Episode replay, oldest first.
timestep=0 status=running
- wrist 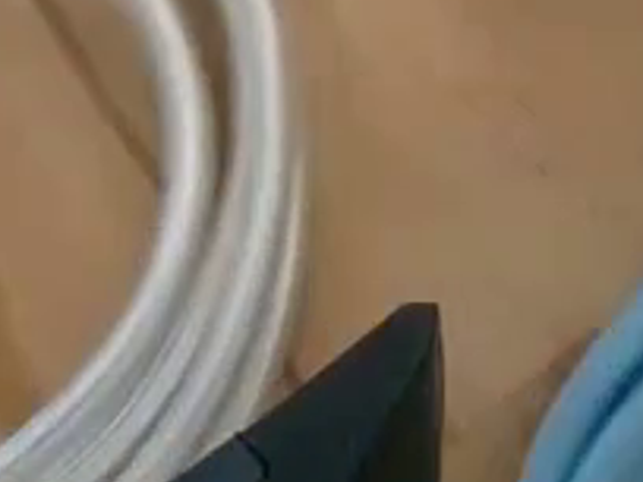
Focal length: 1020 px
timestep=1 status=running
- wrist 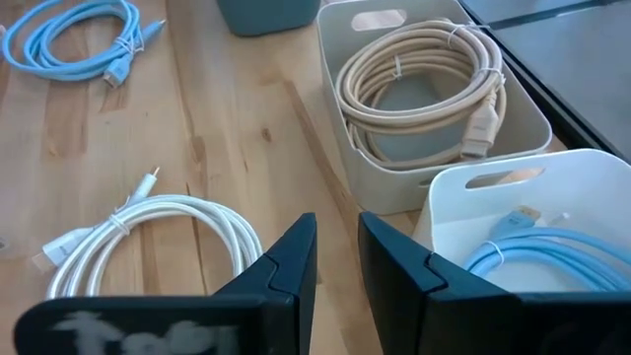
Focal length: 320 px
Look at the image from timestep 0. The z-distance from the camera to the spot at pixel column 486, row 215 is 16 cm.
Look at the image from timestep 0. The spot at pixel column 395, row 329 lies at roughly 10 cm from the camera.
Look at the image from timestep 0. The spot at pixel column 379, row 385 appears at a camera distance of 9 cm.
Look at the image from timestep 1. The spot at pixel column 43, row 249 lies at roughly 24 cm from the camera.
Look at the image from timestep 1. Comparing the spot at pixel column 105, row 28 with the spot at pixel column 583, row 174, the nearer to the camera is the spot at pixel column 583, row 174.
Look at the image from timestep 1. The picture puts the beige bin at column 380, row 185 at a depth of 23 cm.
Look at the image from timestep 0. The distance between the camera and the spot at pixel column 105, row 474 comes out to 17 cm.
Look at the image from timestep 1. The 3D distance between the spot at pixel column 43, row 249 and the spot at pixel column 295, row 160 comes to 21 cm.
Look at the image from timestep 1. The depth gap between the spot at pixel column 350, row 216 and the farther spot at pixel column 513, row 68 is 7 cm.
